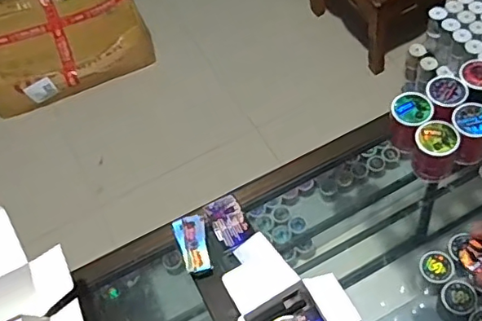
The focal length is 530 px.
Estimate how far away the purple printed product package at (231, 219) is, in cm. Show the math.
Endpoints: (215, 200), (241, 245)
Actual span ≈ 6.6 cm
Apparent span = √((241 - 215)² + (245 - 200)²) = 52 px
Depth = focal length × actual span / apparent span = 530 × 6.6 / 52 = 67.3 cm
